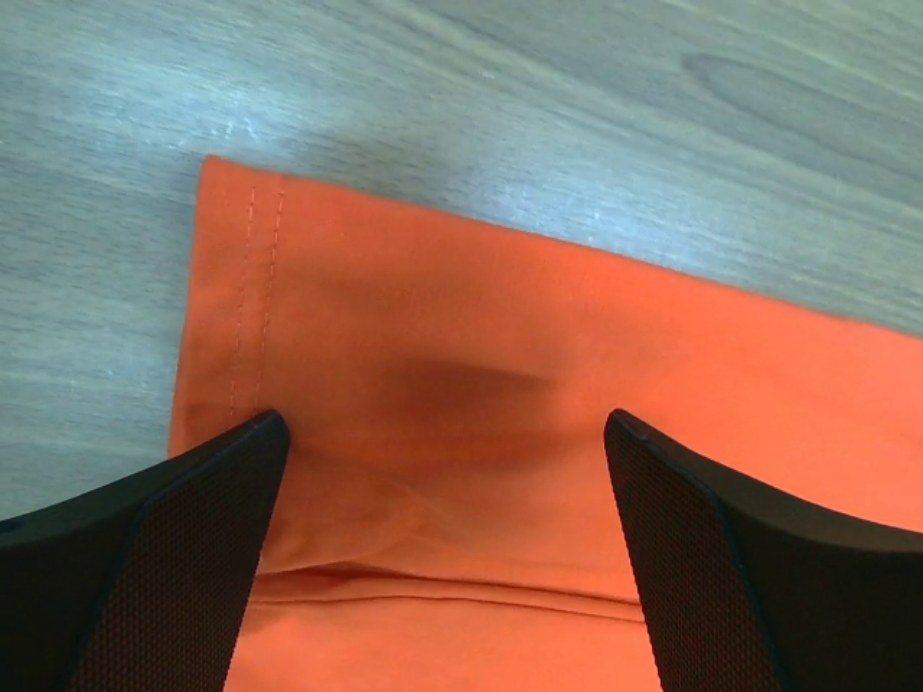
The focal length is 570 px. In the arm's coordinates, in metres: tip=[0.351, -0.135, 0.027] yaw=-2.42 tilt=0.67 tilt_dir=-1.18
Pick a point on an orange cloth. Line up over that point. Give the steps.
Orange cloth: at (447, 359)
Going straight down, the gripper lands at: (434, 412)
Offset right in the picture ≈ 0.004 m
Offset up in the picture ≈ 0.015 m
Picture right, in the arm's axes = (cos(yaw), sin(yaw)) = (cos(-2.42), sin(-2.42)) = (-0.751, -0.661)
Picture up, in the arm's axes = (-sin(yaw), cos(yaw)) = (0.661, -0.751)
Move = offset right × picture right + offset up × picture up = 0.004 × (-0.751, -0.661) + 0.015 × (0.661, -0.751) = (0.007, -0.014) m
New position = tip + move = (0.351, -0.135) + (0.007, -0.014) = (0.358, -0.149) m
Distance to move = √(0.007² + (-0.014)²) = 0.016 m
Lined up before moving (within 0.02 m)? 0.016 < 0.02, so yes
